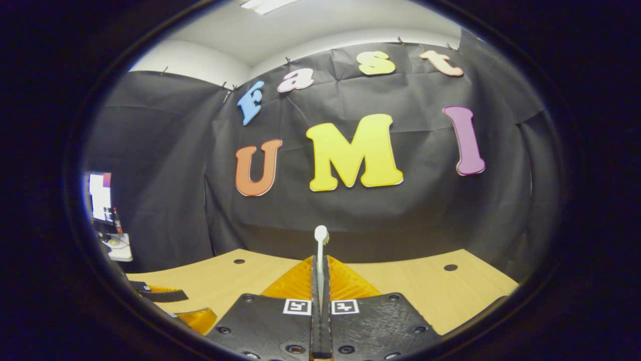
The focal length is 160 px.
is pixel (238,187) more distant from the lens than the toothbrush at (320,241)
yes
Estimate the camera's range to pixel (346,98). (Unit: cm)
Around 62.4 cm.
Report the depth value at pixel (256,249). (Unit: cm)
Pixel (256,249) sits about 77.3 cm away.
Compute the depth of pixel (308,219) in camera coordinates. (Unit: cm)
Somewhere near 63.9 cm.
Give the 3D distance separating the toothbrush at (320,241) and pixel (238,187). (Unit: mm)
The distance is about 805 mm.
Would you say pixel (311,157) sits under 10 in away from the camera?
no
